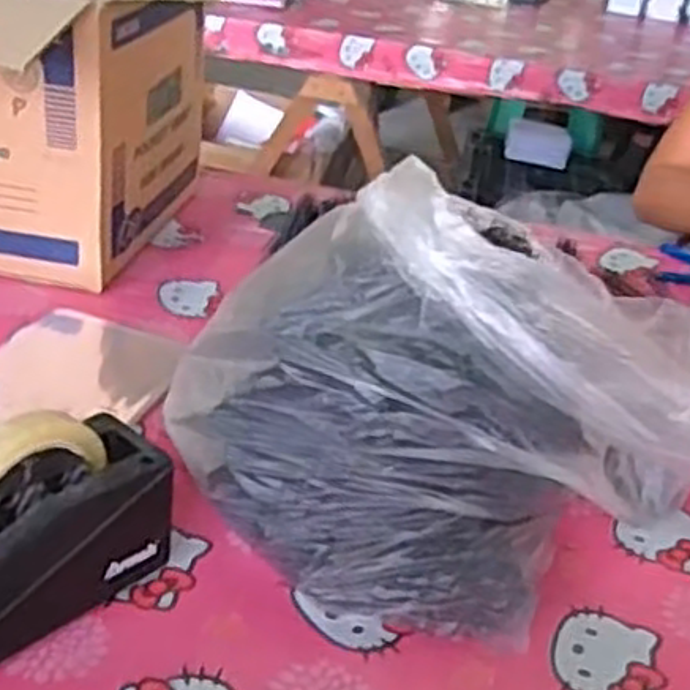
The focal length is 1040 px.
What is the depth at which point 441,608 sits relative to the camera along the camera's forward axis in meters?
0.692

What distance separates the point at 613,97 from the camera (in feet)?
7.306

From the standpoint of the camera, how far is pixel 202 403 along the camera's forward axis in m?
0.747

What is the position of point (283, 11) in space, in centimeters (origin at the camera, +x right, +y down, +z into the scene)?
(-14.9, -79.9, 243.7)

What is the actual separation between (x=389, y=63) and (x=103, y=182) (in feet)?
4.567

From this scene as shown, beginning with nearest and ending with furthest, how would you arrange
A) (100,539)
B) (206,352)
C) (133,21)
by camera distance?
1. (100,539)
2. (206,352)
3. (133,21)

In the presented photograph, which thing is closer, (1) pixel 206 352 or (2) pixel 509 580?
(2) pixel 509 580

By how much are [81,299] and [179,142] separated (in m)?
0.245

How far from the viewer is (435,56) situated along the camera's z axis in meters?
2.226

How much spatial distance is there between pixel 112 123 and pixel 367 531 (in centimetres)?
52.4

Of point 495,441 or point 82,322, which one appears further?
point 82,322

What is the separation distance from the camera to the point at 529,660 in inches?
27.35

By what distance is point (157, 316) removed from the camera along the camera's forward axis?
1.076m

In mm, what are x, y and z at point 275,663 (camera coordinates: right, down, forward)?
(-44, 201, 675)

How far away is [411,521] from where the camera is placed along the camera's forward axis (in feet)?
2.299

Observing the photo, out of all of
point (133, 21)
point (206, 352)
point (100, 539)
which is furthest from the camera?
point (133, 21)

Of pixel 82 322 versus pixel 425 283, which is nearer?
pixel 425 283

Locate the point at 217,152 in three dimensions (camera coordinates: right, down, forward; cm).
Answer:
(-31.2, -47.0, 250.8)

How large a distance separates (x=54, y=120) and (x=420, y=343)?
49.9cm

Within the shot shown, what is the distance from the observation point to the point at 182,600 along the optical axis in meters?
0.718

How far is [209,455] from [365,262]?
6.87 inches

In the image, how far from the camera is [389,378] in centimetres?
68.7

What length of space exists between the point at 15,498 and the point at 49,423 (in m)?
0.051
